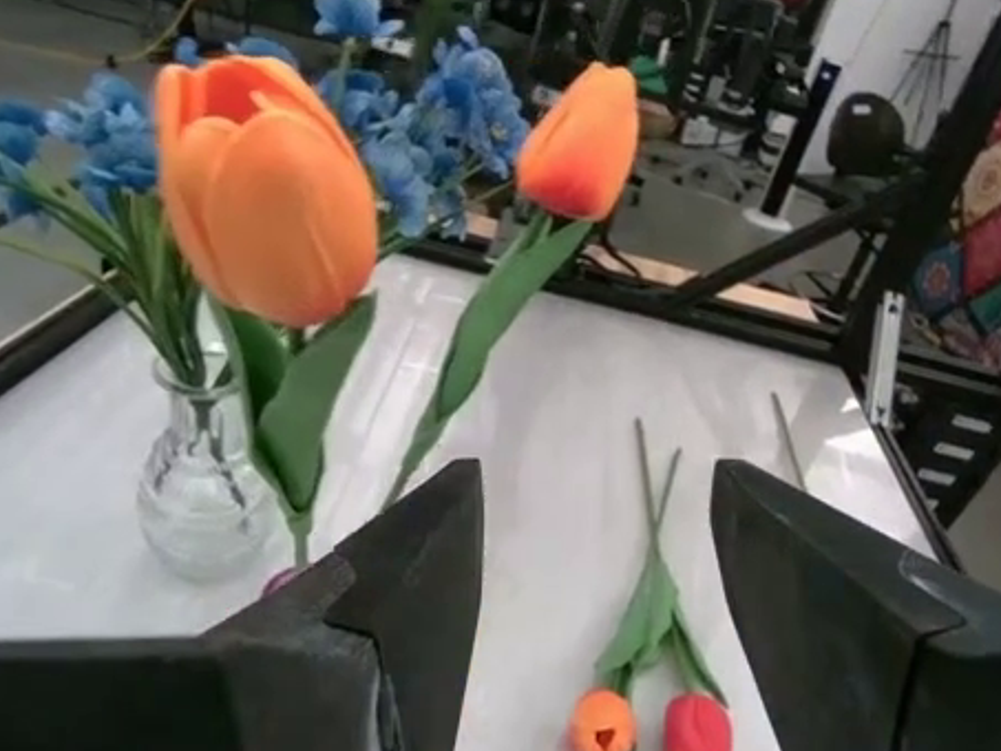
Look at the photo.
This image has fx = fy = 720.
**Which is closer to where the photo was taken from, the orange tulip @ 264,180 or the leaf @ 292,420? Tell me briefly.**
The nearer one is the orange tulip.

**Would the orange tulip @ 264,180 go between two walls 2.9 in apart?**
Yes.

